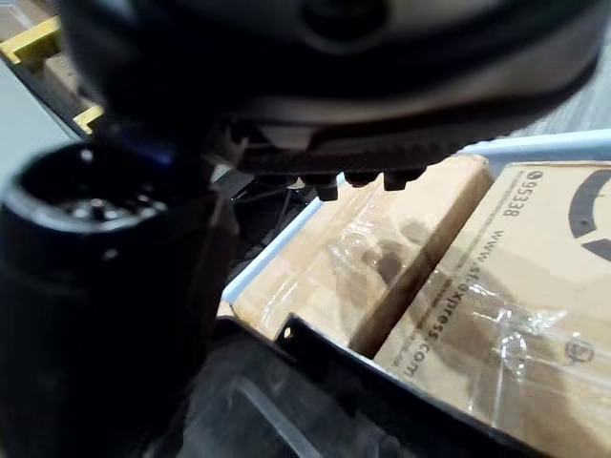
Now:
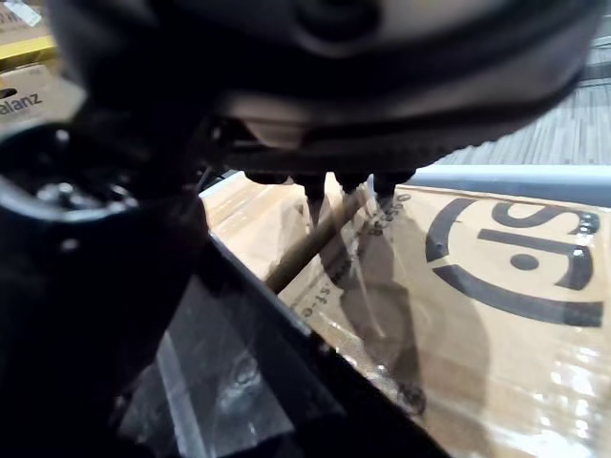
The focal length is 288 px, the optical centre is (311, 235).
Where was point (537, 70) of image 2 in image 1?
on the gripper
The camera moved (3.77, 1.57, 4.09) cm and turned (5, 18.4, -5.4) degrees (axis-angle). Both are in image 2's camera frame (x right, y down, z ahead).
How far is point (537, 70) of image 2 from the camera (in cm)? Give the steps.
Match in image 1: it moves with the camera, so can't triangulate
Estimated depth ~ 4.7 cm
